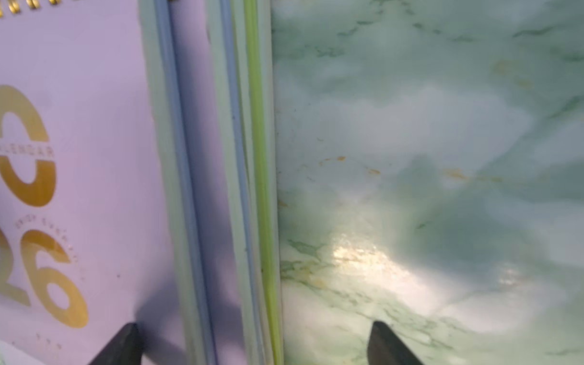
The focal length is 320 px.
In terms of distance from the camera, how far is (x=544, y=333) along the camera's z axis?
117 mm

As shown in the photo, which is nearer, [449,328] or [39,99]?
[39,99]

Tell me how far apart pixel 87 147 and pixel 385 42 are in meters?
0.095

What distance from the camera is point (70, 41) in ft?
0.222

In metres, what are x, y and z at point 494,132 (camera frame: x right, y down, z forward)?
(0.059, -0.015, 0.106)

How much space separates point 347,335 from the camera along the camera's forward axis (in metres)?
0.141

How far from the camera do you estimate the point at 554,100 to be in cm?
9.9

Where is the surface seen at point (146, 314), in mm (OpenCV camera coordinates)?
(-40, 34, 86)

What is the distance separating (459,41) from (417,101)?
0.019 m

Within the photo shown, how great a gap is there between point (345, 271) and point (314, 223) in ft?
0.069

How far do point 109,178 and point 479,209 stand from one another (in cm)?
11.1

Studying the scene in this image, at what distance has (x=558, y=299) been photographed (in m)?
0.113

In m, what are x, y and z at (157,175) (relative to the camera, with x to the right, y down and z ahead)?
(-0.031, -0.002, 0.071)

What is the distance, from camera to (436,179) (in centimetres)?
11.5

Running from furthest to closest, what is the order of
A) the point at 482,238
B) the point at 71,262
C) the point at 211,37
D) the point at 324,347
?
the point at 324,347 > the point at 482,238 > the point at 71,262 > the point at 211,37

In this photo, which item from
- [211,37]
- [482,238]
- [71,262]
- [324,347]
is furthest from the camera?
[324,347]

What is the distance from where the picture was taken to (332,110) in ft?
0.392

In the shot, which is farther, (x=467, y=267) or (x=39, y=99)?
(x=467, y=267)

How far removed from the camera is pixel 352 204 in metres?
0.126

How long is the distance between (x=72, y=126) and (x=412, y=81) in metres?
0.102

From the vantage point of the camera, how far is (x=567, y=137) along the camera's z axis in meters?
0.101

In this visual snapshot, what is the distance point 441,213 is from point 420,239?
1.1cm

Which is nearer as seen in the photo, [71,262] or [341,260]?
[71,262]
